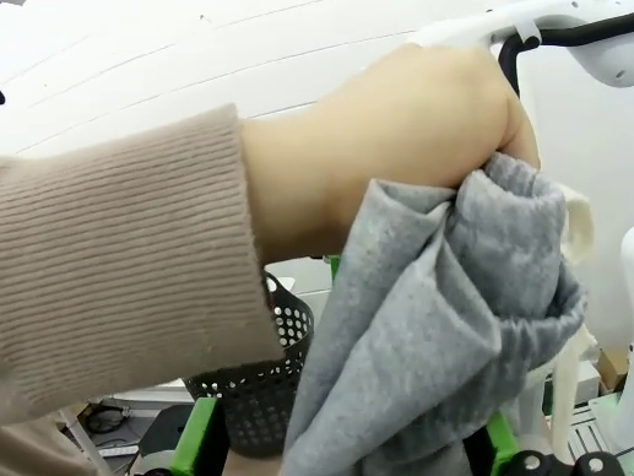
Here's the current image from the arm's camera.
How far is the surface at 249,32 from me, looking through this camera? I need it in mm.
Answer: 1566 millimetres
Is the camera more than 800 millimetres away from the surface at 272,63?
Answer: Yes
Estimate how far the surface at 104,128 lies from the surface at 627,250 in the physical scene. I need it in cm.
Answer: 187.4 centimetres
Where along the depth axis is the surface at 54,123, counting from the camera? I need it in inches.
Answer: 68.1 inches
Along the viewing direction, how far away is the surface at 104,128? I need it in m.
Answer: 1.721 metres
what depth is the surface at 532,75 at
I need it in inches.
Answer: 56.7 inches
